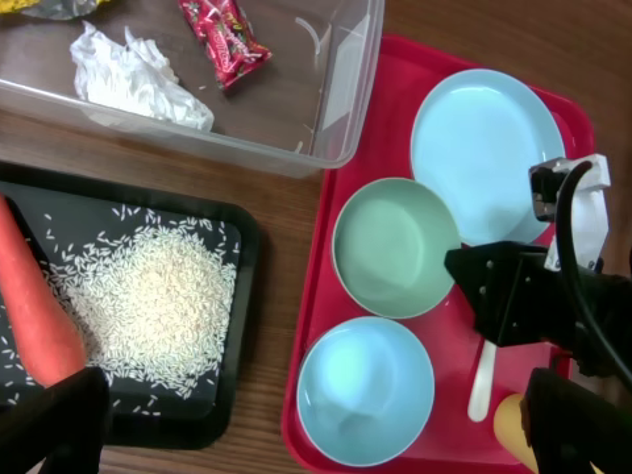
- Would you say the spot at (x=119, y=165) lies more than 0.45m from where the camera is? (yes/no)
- no
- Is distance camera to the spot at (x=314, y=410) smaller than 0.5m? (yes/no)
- yes
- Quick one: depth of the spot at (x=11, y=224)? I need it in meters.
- ~0.31m
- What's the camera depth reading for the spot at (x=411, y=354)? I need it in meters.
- ~0.37m
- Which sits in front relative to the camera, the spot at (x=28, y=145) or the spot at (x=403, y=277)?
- the spot at (x=28, y=145)
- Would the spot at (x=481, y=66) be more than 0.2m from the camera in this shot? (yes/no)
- yes
